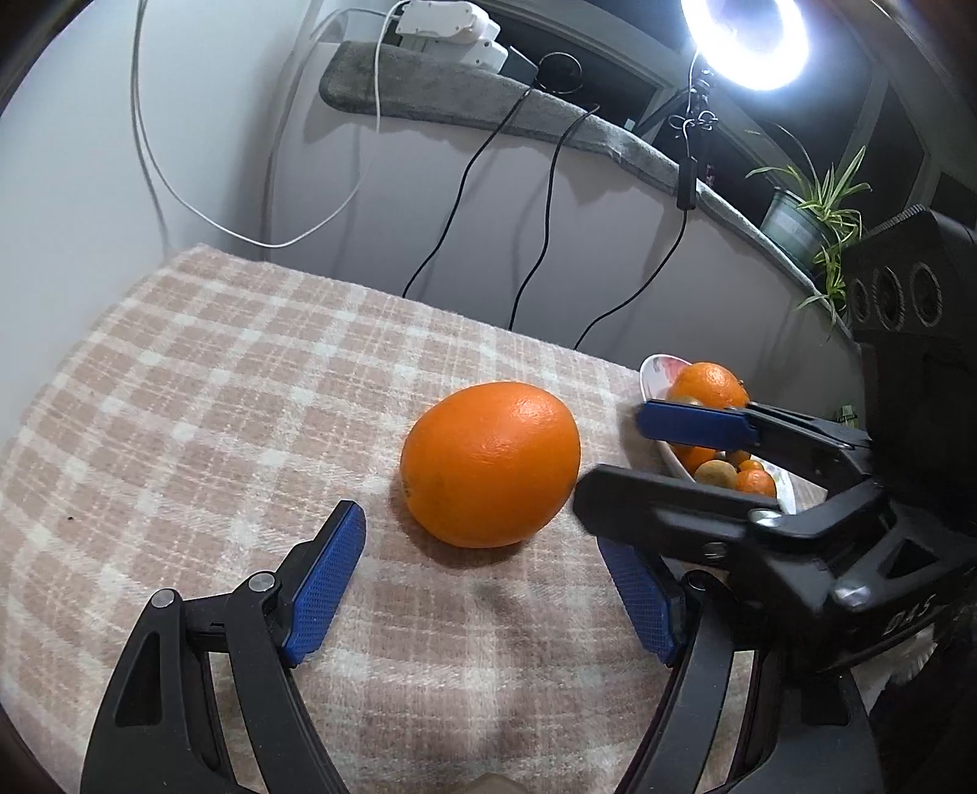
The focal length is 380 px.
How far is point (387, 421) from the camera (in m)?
0.180
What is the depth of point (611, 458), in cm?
22.3
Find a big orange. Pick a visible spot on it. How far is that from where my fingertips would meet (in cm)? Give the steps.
Where the fingertips would meet: at (480, 503), depth ≈ 13.1 cm
Big orange: at (490, 464), depth ≈ 12.1 cm
Ahead = object depth − fingertip depth = 12.1 − 13.1 = -1.0 cm
Right of the fingertips ≈ 0.3 cm
Down from the fingertips ≈ -1.6 cm
Total distance = √(ahead² + right² + down²) = √((-1.0)² + 0.3² + (-1.6)²) = 1.9 cm
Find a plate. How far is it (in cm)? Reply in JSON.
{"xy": [659, 371], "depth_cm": 27.3}
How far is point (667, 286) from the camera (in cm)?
44.1
